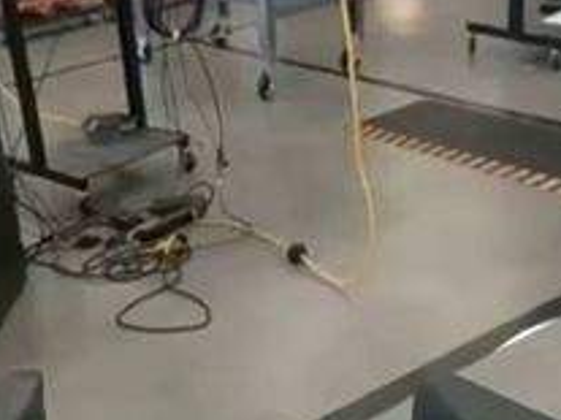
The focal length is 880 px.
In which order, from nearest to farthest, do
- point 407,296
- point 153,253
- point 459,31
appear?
point 407,296
point 153,253
point 459,31

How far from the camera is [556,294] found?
2373mm

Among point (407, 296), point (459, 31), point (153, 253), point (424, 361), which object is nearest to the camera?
point (424, 361)

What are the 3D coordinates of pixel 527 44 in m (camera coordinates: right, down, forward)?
(1.151, -0.781, 4.430)

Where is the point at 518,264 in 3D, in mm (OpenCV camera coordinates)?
(644, 153, 2525)

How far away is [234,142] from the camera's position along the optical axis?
361.3 centimetres

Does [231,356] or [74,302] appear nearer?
[231,356]

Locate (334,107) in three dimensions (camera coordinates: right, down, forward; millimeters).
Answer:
(220, -442, 3908)

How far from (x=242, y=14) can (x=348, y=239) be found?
241.3 centimetres

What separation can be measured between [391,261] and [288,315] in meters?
0.402

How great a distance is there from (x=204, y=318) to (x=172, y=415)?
43.1 centimetres

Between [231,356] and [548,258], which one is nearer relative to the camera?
[231,356]

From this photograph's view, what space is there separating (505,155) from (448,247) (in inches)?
28.99

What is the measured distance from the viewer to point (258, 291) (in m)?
2.483

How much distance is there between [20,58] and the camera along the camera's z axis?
3.090 metres

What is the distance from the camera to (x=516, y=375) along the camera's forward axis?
2054mm

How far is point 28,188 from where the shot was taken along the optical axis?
126.95 inches

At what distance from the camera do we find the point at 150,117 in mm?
3687

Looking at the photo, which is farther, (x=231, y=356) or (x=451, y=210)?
(x=451, y=210)

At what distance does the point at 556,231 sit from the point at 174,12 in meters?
1.744

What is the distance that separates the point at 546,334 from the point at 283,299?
0.668 m

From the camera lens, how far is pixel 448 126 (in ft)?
11.703

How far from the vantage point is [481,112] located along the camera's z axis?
369.6 centimetres
